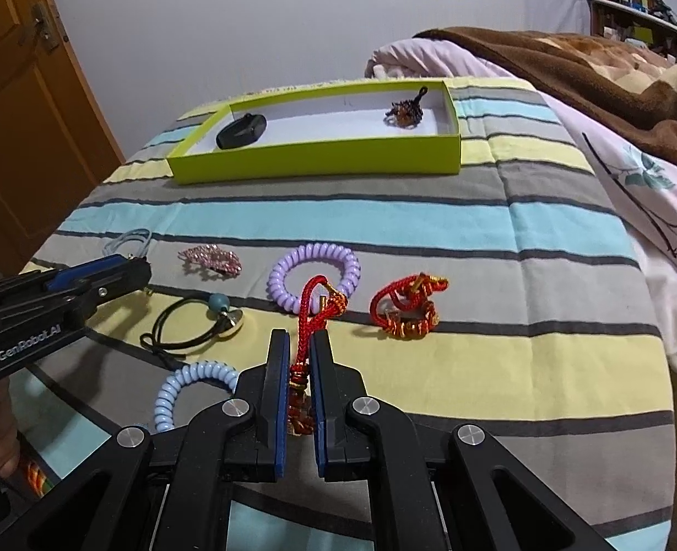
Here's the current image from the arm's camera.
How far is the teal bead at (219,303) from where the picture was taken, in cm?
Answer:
18.9 centimetres
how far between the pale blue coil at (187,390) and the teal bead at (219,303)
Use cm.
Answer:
5.5 centimetres
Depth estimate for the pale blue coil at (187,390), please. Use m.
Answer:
0.160 metres
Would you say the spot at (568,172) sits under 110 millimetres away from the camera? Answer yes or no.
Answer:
No
